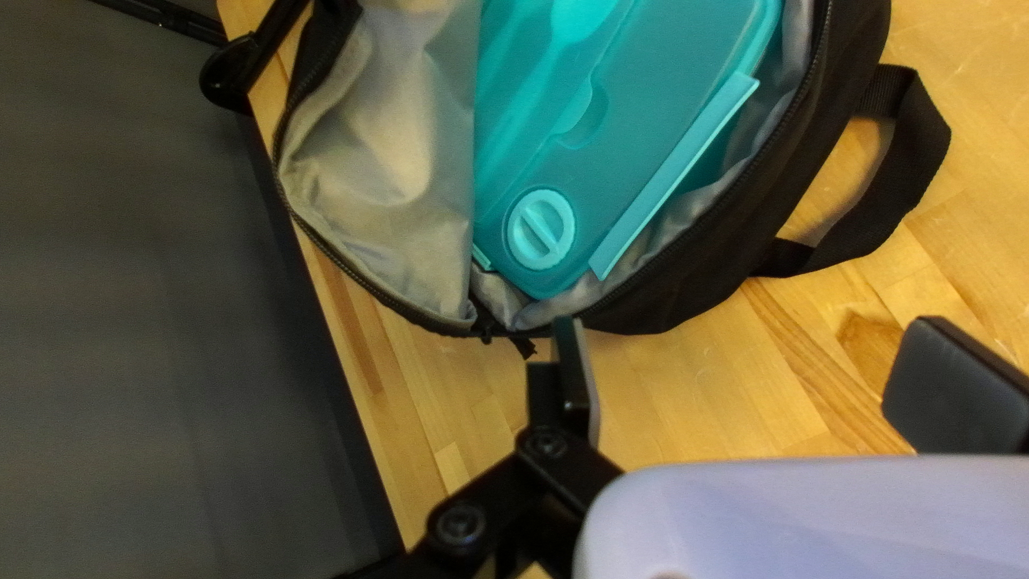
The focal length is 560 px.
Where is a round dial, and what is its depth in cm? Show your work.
Position in the image: (539, 229)
Edge pixels: (540, 190), (540, 270)
Span in the image = 270 − 190 = 80 px
Real span ≈ 4.2 cm
Distance = focal length × real span ÷ span in the image = 560 × 4.2 ÷ 80 = 29.4 cm
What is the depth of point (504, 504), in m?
0.10
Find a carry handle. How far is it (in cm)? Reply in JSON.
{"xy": [906, 160], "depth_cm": 27.6}
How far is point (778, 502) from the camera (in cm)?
7.4
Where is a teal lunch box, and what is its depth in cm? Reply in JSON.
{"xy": [665, 107], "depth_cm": 25.7}
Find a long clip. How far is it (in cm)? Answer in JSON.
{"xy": [676, 178], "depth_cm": 24.8}
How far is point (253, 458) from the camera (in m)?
0.57
